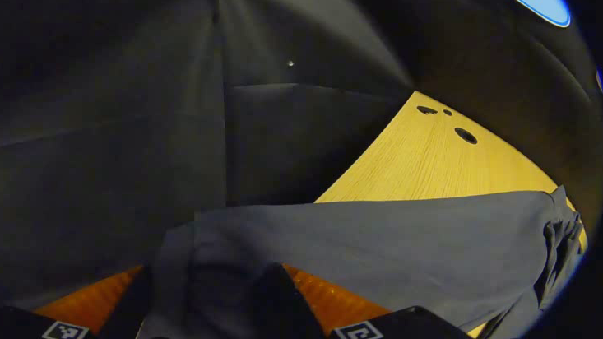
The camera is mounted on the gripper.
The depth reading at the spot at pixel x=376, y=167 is 305 millimeters.
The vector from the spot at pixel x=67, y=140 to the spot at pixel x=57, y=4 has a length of 264 millimeters.
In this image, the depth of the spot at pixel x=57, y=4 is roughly 183 millimeters.
